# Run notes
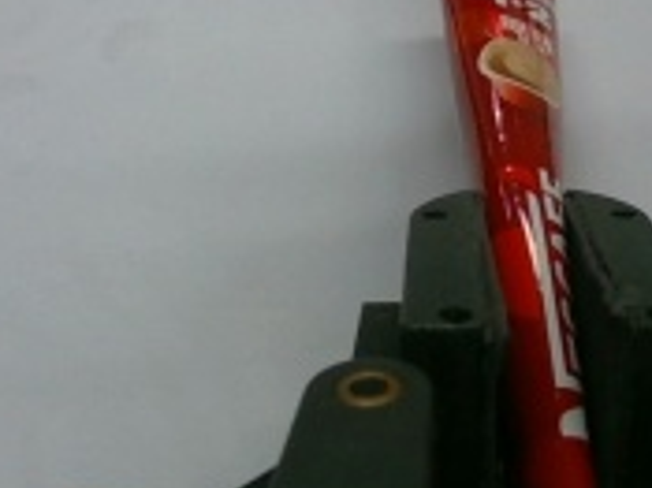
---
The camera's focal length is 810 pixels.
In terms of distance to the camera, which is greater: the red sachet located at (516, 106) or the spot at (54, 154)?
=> the spot at (54, 154)
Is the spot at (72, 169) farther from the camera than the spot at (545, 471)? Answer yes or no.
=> yes
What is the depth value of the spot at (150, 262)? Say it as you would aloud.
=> six inches
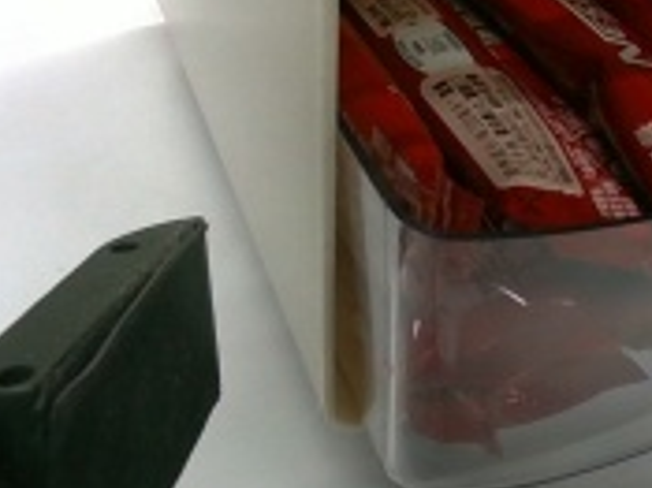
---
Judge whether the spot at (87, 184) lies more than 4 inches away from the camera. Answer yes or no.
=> yes
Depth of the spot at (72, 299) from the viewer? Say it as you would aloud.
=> three inches
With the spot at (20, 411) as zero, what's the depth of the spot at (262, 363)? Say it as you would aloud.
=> four inches
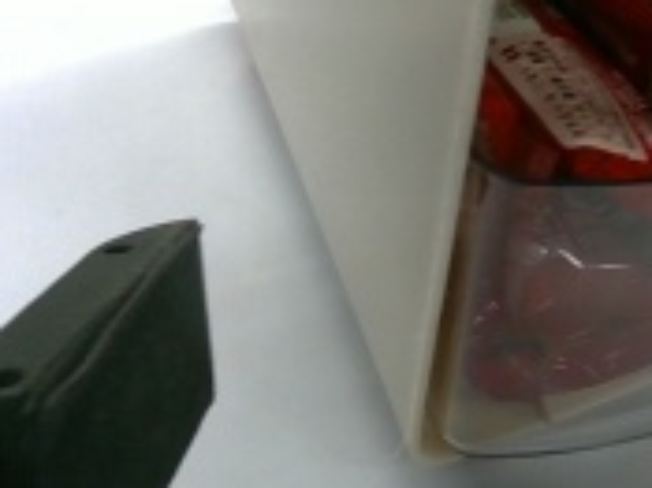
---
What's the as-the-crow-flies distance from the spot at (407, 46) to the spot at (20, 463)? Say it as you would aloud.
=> two inches
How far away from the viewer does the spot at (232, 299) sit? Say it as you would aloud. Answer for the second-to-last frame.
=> seven inches
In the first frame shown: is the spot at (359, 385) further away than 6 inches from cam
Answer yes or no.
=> no
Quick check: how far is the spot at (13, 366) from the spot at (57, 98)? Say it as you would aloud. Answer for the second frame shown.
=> six inches
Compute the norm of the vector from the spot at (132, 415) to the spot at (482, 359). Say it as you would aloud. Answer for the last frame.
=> two inches
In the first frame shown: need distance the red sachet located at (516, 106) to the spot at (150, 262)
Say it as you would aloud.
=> three inches
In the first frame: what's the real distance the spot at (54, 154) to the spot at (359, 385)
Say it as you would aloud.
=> four inches
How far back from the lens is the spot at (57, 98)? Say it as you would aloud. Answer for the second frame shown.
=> nine inches
